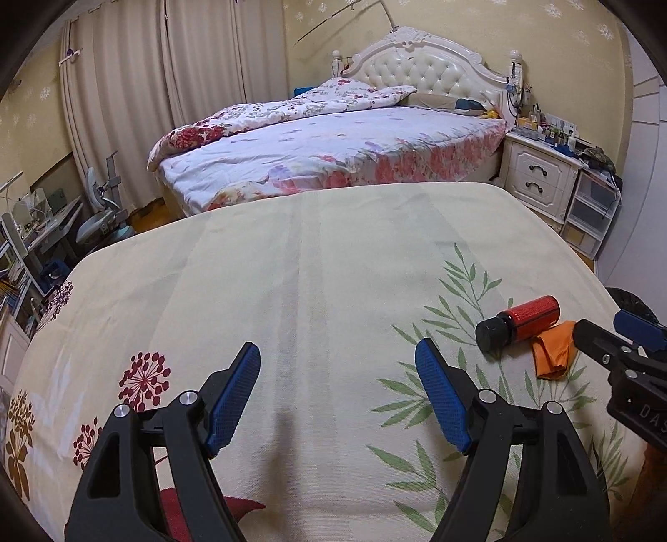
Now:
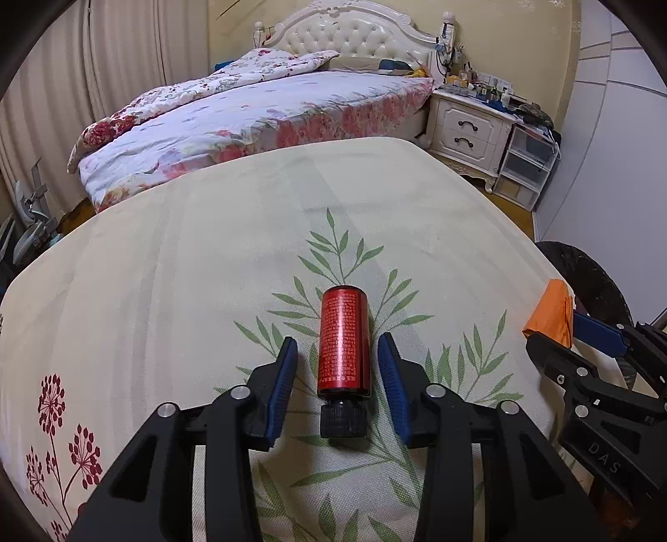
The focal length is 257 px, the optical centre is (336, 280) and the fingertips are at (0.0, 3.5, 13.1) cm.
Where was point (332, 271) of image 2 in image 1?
[467, 294]
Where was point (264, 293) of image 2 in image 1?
[416, 305]
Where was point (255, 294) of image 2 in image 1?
[407, 306]
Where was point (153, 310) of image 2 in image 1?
[302, 309]
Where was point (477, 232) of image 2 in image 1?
[563, 274]
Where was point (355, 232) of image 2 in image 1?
[479, 265]
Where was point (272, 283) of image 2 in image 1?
[421, 298]
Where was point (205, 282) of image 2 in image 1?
[358, 290]
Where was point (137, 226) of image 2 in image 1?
[264, 230]
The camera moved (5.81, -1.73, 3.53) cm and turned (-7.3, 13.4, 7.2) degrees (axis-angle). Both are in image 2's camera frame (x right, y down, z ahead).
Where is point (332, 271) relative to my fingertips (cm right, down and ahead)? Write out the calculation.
Match in image 1: (467, 294)
Lens distortion: too large to triangulate
Depth: about 16.1 cm
Right of the camera = (x - centre x) * depth / focal length = (332 - 336) * 16.1 / 257 = -0.3 cm
Down from the camera = (y - centre y) * depth / focal length = (271 - 280) * 16.1 / 257 = -0.6 cm
From the fingertips = (right, down, depth) - fingertips = (-0.3, -0.6, 16.1) - (0.0, 3.5, 13.1) = (-0.3, -4.1, 3.0) cm
Between the fingers? no
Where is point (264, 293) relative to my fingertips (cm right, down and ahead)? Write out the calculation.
Match in image 1: (416, 305)
Lens distortion: small
Corrected for the turn = (416, 305) rotated by (7.3, -13.4, -7.2) degrees = (354, 266)
Disparity in x = 354 - 264 = 90 px
Pixels from centre = 354 - 336 = 18 px
Depth = (focal length * move right - pixels from centre * move ahead) / disparity = (257 * 5.81 - 18 * 3.53) / 90 = (1493.17 - 63.54) / 90 = 1429.63 / 90 = 15.9 cm
Right of the camera = (x - centre x) * depth / focal length = (264 - 336) * 15.9 / 257 = -4.5 cm
Down from the camera = (y - centre y) * depth / focal length = (293 - 280) * 15.9 / 257 = 0.8 cm
From the fingertips = (right, down, depth) - fingertips = (-4.5, 0.8, 15.9) - (0.0, 3.5, 13.1) = (-4.5, -2.7, 2.8) cm
Between the fingers? no
